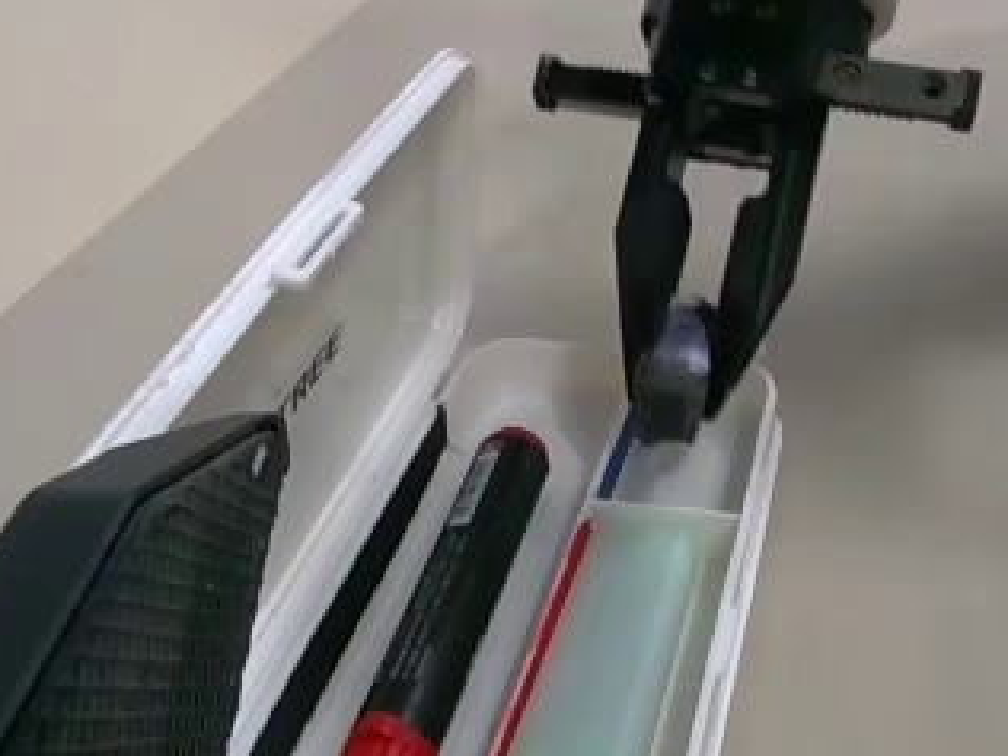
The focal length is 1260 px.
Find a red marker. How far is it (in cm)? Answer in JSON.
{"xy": [390, 754], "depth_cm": 23.3}
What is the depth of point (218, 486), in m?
0.088
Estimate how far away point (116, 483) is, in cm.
7.7
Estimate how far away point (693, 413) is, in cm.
29.6
